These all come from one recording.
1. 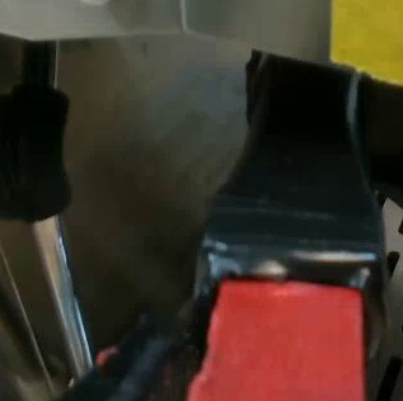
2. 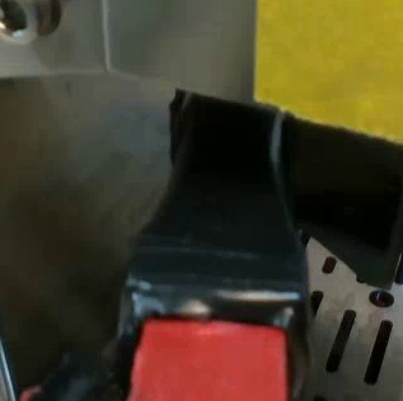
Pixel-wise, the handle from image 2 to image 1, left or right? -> right
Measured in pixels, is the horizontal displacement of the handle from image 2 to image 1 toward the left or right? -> right
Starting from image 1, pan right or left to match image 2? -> right
